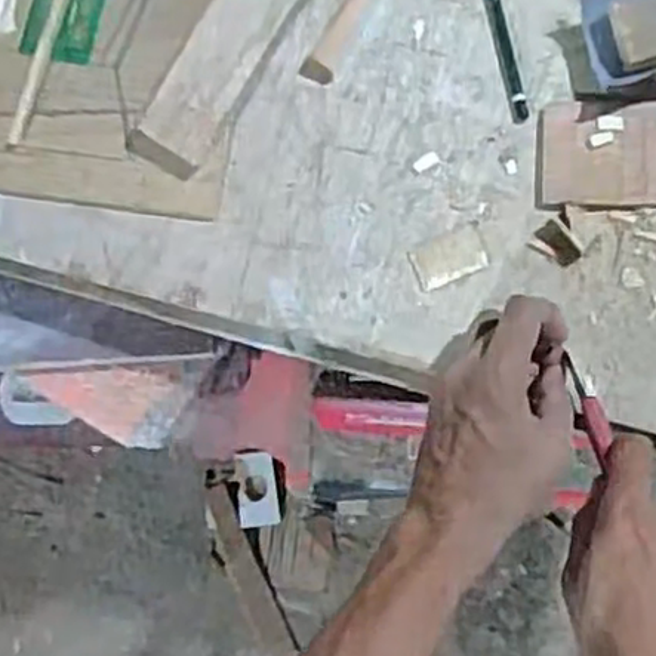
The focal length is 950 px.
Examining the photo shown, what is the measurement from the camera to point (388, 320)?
55.8 centimetres

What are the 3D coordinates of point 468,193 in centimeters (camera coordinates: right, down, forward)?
(8.4, -8.0, 55.9)

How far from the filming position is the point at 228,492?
127.8cm

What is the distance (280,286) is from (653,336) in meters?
0.22

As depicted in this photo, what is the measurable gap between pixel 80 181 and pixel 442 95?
0.23m

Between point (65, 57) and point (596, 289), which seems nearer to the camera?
point (596, 289)

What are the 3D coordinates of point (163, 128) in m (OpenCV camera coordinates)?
(-0.094, -0.116, 0.559)

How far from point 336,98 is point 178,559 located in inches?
34.15

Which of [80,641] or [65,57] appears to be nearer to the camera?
[65,57]

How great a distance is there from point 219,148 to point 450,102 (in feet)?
0.47

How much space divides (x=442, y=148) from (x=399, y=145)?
0.03m

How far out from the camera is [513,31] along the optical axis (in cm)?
56.7

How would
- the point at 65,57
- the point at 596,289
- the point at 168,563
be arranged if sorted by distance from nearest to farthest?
the point at 596,289, the point at 65,57, the point at 168,563

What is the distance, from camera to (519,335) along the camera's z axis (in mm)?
472

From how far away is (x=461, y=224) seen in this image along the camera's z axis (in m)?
0.56

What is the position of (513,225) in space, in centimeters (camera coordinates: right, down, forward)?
(10.9, -6.0, 55.0)

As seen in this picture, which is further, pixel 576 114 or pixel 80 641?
pixel 80 641

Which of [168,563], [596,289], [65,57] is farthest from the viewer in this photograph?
[168,563]

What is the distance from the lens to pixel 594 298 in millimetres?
538

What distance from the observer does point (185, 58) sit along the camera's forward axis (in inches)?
22.24

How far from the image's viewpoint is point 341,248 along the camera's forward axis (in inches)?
22.34

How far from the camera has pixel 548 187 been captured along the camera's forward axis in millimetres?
545

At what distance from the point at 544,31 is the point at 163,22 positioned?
0.23 m
